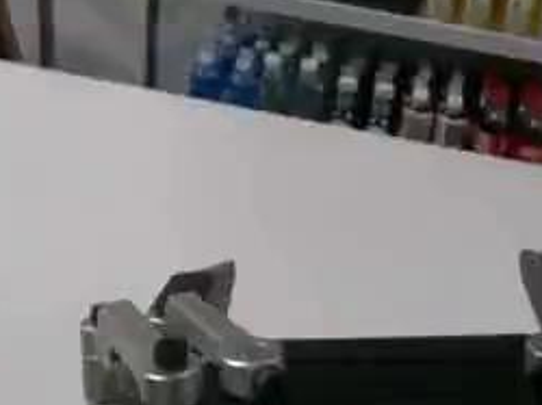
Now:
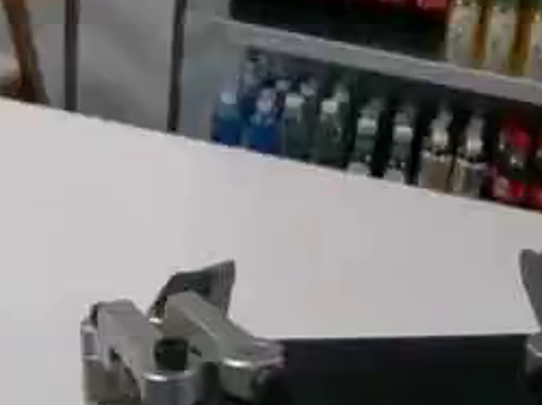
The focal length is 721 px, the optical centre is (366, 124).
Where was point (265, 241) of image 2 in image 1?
[240, 193]
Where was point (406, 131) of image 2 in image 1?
[387, 88]
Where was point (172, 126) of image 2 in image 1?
[151, 86]
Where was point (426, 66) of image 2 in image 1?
[407, 22]
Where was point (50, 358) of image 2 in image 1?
[21, 310]
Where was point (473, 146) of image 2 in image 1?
[454, 102]
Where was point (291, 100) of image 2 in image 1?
[270, 59]
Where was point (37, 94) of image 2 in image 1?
[13, 54]
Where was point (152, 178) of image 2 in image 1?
[125, 133]
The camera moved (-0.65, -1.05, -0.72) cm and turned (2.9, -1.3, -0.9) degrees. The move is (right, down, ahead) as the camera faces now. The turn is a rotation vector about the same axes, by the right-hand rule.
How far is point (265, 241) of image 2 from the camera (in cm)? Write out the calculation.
Same point in image 1: (240, 193)
Lens distortion: small
Corrected for the turn = (240, 193) rotated by (-2.9, 1.3, 0.9) degrees = (255, 228)
Disparity in y = 228 - 241 = -13 px
Pixels from centre = 228 - 124 = 104 px
Depth = (focal length · move down - pixels from centre · move ahead) / disparity = (721 · (-1.05) - 104 · (-0.72)) / (-13) = (-757.05 - (-74.88)) / (-13) = -682.17 / (-13) = 52.5 cm
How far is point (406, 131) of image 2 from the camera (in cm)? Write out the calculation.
Same point in image 1: (387, 88)
Lens distortion: small
Corrected for the turn = (387, 88) rotated by (-2.9, 1.3, 0.9) degrees = (404, 125)
Disparity in y = 125 - 131 = -6 px, too small to triangulate
Depth ≈ 141.7 cm
